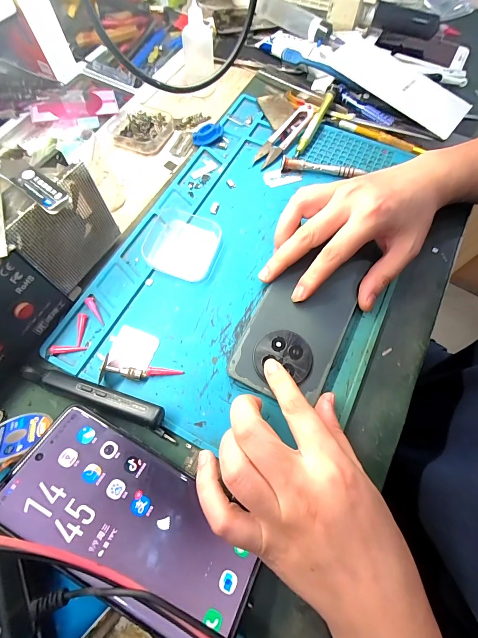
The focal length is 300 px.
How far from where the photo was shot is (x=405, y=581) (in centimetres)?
15.8

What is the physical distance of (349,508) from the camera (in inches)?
6.39

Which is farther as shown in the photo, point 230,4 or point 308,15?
point 230,4

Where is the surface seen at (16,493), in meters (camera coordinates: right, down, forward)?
(-0.136, 0.106, 0.181)

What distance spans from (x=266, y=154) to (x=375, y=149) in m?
0.127

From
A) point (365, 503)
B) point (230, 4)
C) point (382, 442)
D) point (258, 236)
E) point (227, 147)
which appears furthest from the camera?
point (230, 4)

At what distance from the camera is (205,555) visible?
0.186 meters

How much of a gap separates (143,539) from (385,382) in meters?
0.209

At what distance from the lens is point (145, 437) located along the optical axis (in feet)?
0.748

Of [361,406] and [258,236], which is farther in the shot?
[258,236]

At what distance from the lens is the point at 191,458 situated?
222mm

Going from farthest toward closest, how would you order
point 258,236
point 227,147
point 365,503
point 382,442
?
1. point 227,147
2. point 258,236
3. point 382,442
4. point 365,503

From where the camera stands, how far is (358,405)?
0.788 feet

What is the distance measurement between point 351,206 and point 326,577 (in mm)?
243

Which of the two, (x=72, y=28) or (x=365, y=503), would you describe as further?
(x=72, y=28)

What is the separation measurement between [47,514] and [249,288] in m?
0.215

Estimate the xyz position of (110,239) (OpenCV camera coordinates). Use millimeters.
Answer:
(-121, -75, 280)

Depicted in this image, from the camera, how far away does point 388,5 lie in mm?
397

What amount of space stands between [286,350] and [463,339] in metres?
1.199

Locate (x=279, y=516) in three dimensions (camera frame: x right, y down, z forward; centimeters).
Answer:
(2.2, 10.8, 16.3)

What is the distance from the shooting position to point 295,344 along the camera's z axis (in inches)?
9.63

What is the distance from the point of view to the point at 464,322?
1.116 m

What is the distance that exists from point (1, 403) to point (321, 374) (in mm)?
257
